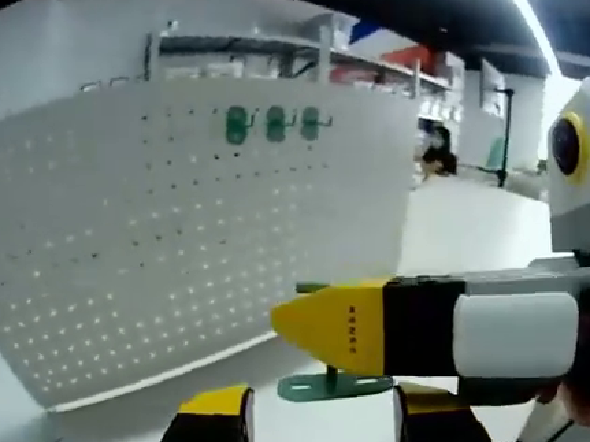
What's the additional depth of the white pegboard at pixel (152, 231) compared with the green hook assembly at pixel (330, 385), in cm? Round it.
=> The white pegboard at pixel (152, 231) is 20 centimetres farther back.
What's the additional depth of the point at (367, 19) compared with the point at (441, 195), in cm? Round it.
=> The point at (367, 19) is 176 centimetres farther back.
What's the additional depth of the point at (138, 73) compared with the point at (519, 415), in cm? Round it.
=> The point at (138, 73) is 185 centimetres farther back.
